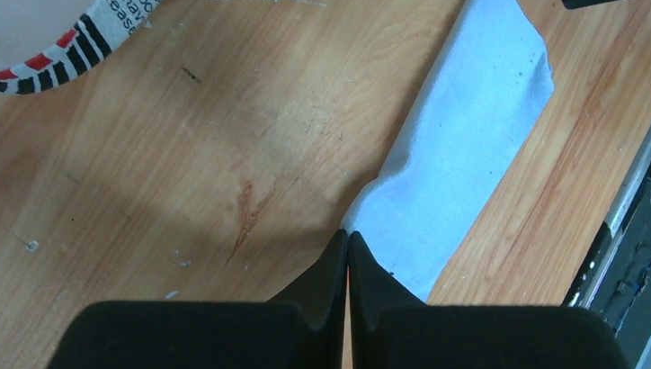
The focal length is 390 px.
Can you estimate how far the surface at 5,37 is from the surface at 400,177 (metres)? 0.122 metres
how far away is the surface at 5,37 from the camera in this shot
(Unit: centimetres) 6.8 centimetres
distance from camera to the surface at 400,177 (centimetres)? 15.4 centimetres
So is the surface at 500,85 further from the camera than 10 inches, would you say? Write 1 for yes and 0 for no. 0
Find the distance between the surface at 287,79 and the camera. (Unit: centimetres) 13.3 centimetres
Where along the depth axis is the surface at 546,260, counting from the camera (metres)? 0.214 metres
